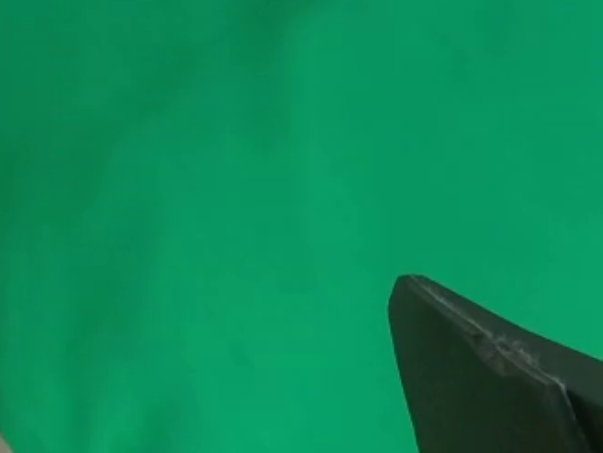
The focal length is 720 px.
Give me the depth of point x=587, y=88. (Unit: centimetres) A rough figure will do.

38 centimetres

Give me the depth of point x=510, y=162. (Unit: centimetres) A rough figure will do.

37 centimetres

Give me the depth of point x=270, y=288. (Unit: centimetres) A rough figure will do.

37 centimetres

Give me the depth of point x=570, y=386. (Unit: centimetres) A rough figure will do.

9 centimetres

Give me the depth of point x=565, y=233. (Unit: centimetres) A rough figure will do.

38 centimetres

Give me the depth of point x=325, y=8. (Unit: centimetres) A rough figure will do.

35 centimetres

